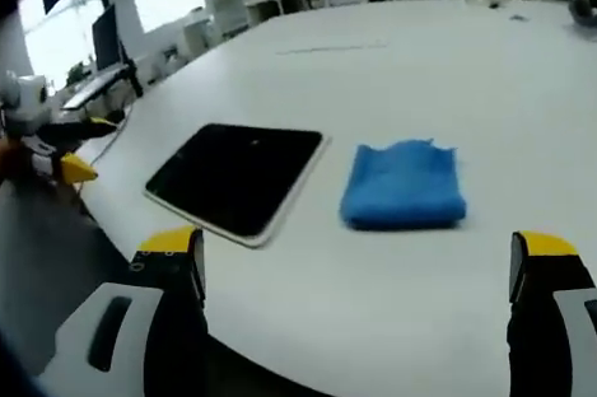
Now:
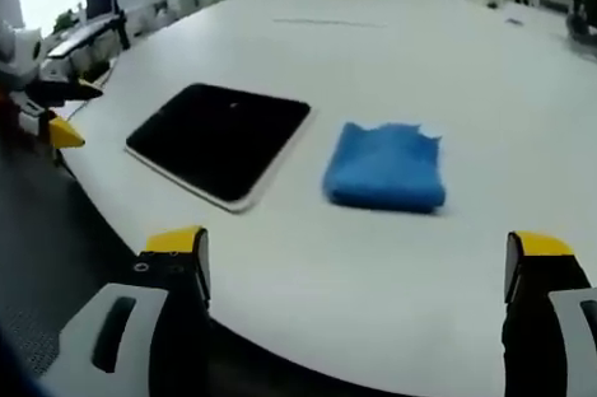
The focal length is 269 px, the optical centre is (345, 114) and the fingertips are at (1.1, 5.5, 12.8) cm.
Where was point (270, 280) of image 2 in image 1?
[291, 310]
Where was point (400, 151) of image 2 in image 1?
[415, 168]
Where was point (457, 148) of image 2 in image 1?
[473, 157]
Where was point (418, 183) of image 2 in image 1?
[436, 199]
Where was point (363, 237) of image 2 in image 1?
[383, 260]
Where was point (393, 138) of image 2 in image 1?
[407, 155]
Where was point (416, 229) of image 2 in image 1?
[436, 246]
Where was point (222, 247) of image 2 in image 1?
[242, 282]
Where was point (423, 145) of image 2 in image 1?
[437, 159]
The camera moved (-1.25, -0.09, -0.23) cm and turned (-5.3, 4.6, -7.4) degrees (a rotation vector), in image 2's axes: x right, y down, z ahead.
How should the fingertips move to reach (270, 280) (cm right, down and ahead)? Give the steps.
Same point in image 1: (291, 310)
Lens distortion: too large to triangulate
Depth by eye ~ 15.9 cm
Right of the camera ~ -5.4 cm
Down from the camera ~ 11.8 cm
From the fingertips = (right, down, depth) - fingertips = (-5.4, 11.8, 15.9) - (1.1, 5.5, 12.8) = (-6.5, 6.3, 3.1) cm
Is that point where the fingertips would close? no
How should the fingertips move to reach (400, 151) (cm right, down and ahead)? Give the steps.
Same point in image 1: (415, 168)
Lens distortion: small
Without the rotation = (415, 168) rotated by (5.3, -4.6, 7.4) degrees = (386, 149)
Shift in x = 386 - 400 = -14 px
Pixels from centre = 386 - 345 = 41 px
Depth = (focal length * move right - pixels from centre * move ahead) / shift = (269 * (-1.25) - 41 * (-0.23)) / (-14) = (-336.25 - (-9.43)) / (-14) = -326.82 / (-14) = 23.3 cm
Right of the camera = (x - centre x) * depth / focal length = (400 - 345) * 23.3 / 269 = 4.8 cm
Down from the camera = (y - centre y) * depth / focal length = (151 - 114) * 23.3 / 269 = 3.2 cm
From the fingertips = (right, down, depth) - fingertips = (4.8, 3.2, 23.3) - (1.1, 5.5, 12.8) = (3.7, -2.3, 10.5) cm
Is that point where the fingertips would close? no
